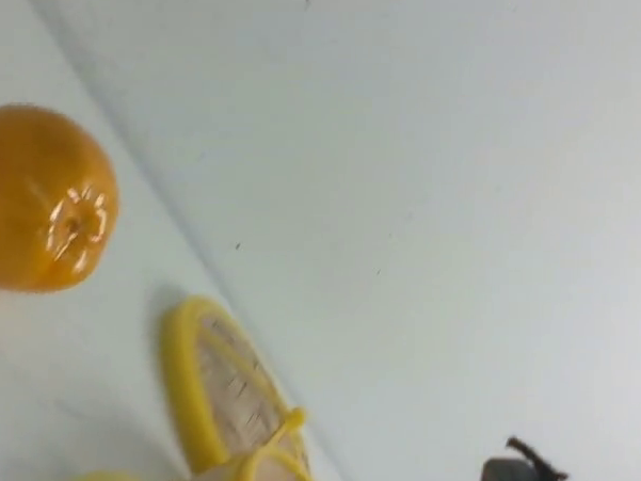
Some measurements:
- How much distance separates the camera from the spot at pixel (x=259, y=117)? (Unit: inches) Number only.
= 30.8
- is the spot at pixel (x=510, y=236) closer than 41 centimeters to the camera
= No
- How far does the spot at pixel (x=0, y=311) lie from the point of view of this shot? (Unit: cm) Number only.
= 43.7
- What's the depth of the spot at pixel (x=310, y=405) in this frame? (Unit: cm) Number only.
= 92.2
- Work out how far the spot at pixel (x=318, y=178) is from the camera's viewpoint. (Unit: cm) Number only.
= 81.0
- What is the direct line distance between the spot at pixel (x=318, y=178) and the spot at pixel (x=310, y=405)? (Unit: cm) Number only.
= 23.9
